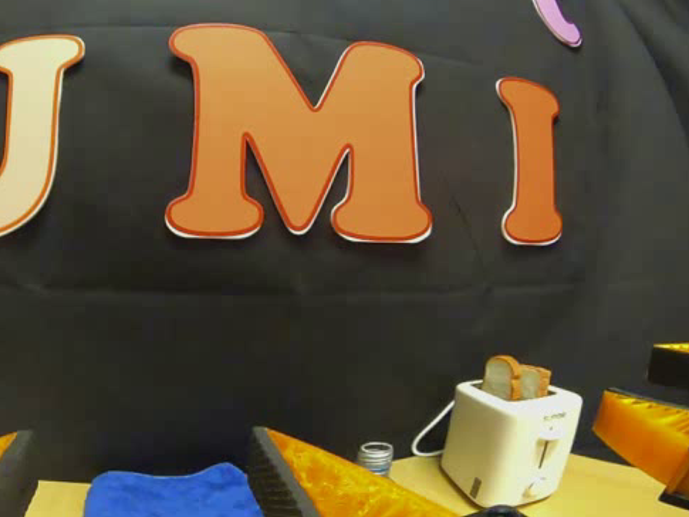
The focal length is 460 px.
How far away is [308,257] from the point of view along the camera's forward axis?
57.3 cm

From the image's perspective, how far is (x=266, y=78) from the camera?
0.53 m

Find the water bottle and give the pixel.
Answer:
(377, 455)

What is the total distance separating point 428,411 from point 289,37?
64.9 centimetres

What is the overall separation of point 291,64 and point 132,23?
22.2 centimetres

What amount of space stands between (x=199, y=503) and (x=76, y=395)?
0.23 meters

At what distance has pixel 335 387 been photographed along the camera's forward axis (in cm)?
61.3

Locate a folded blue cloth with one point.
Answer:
(171,504)

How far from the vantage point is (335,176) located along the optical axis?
1.877 ft

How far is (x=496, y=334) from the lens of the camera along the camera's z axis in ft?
2.38

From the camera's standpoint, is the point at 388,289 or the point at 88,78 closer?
the point at 88,78

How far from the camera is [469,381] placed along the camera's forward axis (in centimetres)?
72.0

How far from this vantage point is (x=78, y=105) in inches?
18.00

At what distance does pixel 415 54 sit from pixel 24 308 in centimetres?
68.4

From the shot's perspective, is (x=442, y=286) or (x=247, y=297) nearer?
(x=247, y=297)

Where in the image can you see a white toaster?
(510,441)

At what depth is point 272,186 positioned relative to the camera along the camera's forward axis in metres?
0.54

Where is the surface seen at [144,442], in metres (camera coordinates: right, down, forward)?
(-0.242, 0.285, 0.520)

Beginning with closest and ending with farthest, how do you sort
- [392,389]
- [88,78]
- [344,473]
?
[344,473] → [88,78] → [392,389]

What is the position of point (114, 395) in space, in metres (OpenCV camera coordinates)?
(-0.276, 0.204, 0.499)
